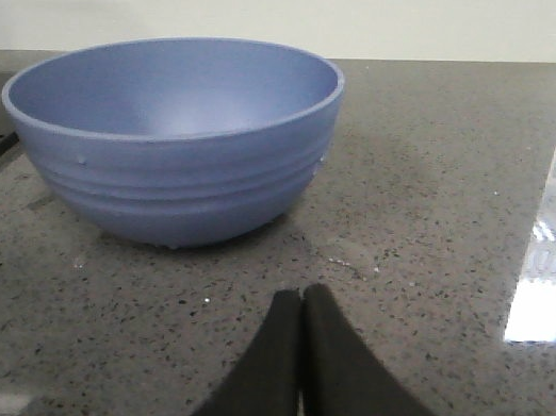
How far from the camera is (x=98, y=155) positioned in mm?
184

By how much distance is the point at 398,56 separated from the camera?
0.54m

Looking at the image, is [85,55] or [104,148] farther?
[85,55]

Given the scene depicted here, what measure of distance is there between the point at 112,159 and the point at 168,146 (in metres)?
0.02

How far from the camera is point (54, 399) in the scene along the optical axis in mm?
180

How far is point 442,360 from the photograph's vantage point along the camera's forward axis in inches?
7.52

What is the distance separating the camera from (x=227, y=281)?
230 mm

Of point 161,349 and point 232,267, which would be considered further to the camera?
point 232,267

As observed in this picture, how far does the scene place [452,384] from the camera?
0.18m

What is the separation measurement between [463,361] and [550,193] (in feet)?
0.51

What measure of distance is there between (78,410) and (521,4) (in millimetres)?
525

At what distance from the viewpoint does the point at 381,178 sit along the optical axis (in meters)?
0.31

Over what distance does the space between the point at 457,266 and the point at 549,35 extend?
399mm

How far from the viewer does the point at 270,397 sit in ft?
0.24

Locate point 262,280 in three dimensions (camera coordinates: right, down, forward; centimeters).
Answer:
(-0.7, 3.2, 23.0)

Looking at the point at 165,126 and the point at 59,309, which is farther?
the point at 165,126

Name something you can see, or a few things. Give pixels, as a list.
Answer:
- light blue bowl (172,137)

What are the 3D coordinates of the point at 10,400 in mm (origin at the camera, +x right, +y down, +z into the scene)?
(-87, 63, 180)
